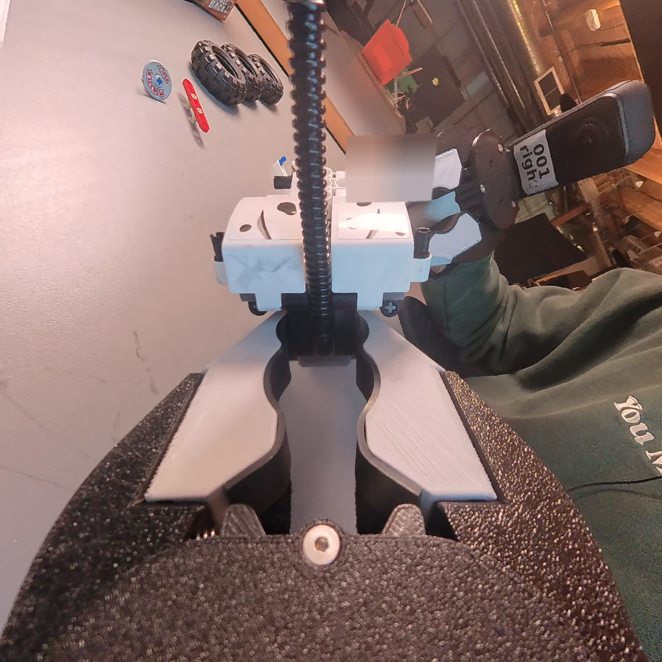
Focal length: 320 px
**dist the spot at (x=8, y=258) to the spot at (x=484, y=26) (cm)? Number only.**
635.9

**Which is the more faraway one, the spot at (x=394, y=61) or the spot at (x=379, y=485)?**
spot at (x=394, y=61)

**how far away is the spot at (x=394, y=61) from the spot at (x=552, y=13)
Measure in cm. Number only.**
388.8

**Tell me the distance between the camera and the spot at (x=609, y=504). Measure in cm. Number only.**
24.8

**which is nearer, the spot at (x=552, y=13) or the spot at (x=8, y=258)**
spot at (x=8, y=258)

**Of the spot at (x=484, y=26) and the spot at (x=661, y=630), which has the smaller depth?**
spot at (x=661, y=630)

